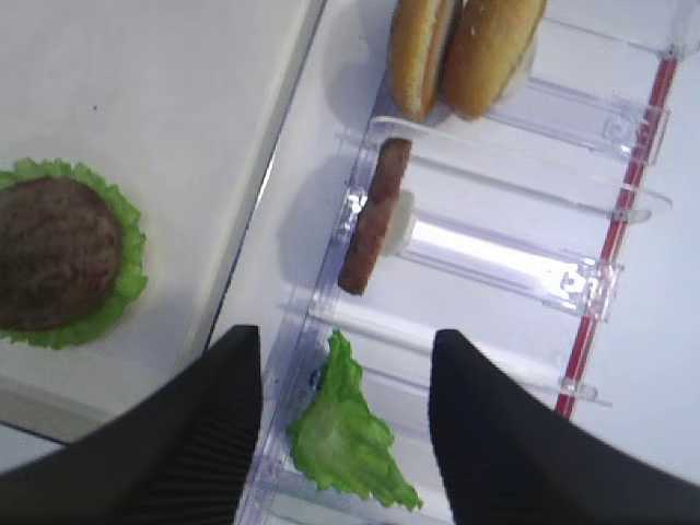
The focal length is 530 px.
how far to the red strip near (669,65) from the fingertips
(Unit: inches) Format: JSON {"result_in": 13.4}
